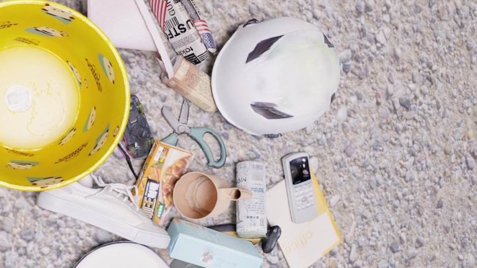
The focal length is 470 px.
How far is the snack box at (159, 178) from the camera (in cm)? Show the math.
Opposite edges: (177, 146), (147, 217)
True span: about 14.0 cm
Span in the image = sqrt((177 - 147)^2 + (217 - 146)^2) = 77 px
Depth = focal length * true span / span in the image = 470 * 14.0 / 77 = 85.5 cm
